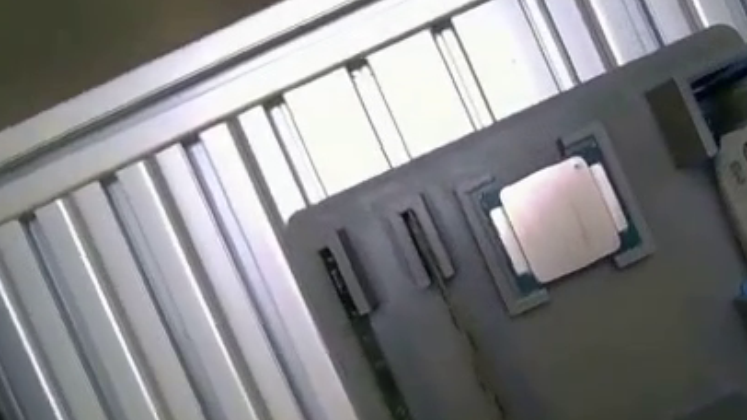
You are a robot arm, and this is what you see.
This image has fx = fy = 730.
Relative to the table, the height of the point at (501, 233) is 0.023 m.
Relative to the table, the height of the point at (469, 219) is 0.020 m.
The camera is 0.314 m above the table.
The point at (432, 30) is 0.000 m above the table.
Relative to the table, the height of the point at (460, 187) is 0.020 m.
